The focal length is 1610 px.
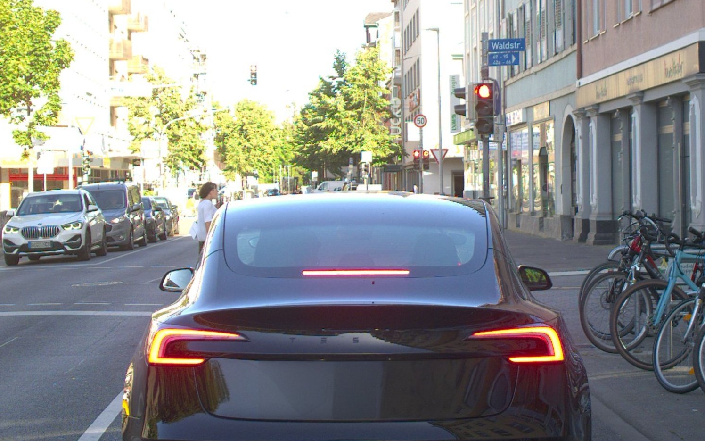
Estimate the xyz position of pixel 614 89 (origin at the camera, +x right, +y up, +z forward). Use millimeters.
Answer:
(5917, 2938, 36382)

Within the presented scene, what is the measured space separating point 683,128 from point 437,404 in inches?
1039

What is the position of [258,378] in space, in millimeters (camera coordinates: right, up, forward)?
(-330, -547, 5656)

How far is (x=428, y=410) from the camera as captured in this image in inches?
225

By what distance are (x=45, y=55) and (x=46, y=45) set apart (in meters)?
0.33

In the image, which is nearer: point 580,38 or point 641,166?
point 641,166

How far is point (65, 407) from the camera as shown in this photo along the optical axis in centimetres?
1102

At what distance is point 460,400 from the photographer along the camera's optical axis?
560cm

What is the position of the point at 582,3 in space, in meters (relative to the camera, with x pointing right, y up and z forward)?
(5.97, 5.61, 41.93)

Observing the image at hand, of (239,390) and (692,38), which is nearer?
(239,390)

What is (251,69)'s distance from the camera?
212ft

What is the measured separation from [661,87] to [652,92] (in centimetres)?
47

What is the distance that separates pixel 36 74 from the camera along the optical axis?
44.2m

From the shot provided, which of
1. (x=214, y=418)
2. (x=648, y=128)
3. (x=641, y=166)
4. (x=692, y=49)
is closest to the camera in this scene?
(x=214, y=418)

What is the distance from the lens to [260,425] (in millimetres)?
5748

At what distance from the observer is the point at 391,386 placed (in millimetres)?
5781

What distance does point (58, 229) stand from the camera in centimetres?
3438

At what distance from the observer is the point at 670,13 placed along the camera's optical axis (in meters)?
31.0

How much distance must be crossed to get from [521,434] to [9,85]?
40.4 metres

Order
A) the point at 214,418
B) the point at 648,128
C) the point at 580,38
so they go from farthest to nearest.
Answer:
the point at 580,38 > the point at 648,128 > the point at 214,418

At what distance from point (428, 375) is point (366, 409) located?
0.82 ft

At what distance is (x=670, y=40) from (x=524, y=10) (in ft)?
73.4

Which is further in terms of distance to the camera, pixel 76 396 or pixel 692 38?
pixel 692 38
